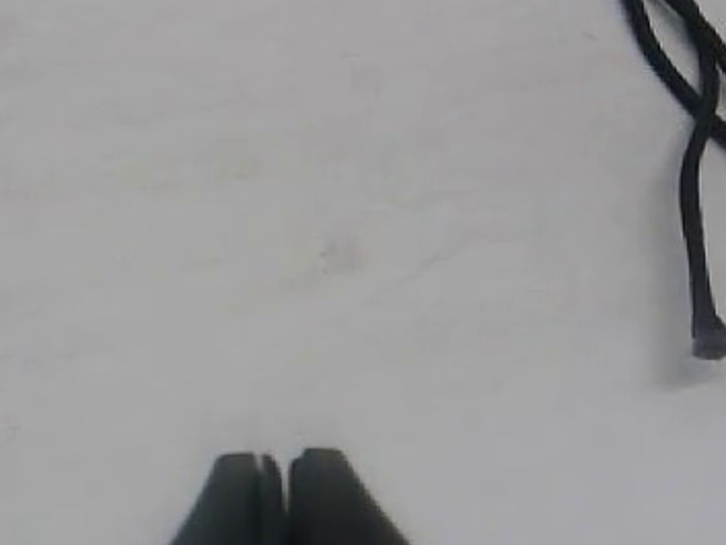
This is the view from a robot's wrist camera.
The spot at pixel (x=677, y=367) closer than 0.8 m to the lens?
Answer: yes
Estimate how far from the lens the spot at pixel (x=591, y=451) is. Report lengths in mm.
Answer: about 364 mm
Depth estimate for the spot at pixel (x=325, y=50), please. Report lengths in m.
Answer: about 0.45 m
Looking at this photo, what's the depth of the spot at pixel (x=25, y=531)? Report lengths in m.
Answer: about 0.31 m
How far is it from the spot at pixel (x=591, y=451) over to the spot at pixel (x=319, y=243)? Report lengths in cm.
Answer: about 13 cm
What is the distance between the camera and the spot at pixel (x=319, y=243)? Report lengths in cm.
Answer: about 39 cm
